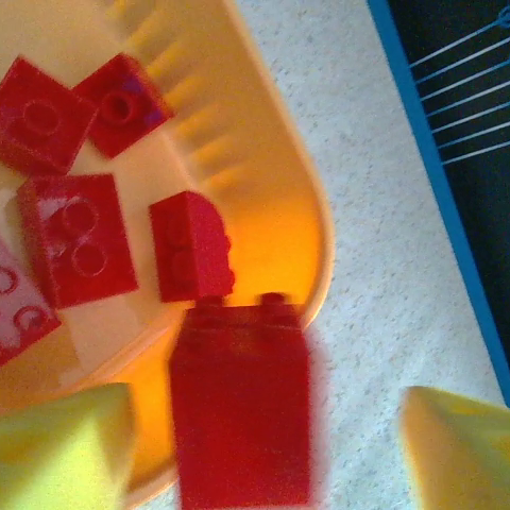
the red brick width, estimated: 1.3 inches.
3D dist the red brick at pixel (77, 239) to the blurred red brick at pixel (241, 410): 3.8 inches.
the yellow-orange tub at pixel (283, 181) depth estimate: 7.6 inches.
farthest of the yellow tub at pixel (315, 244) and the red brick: The yellow tub.
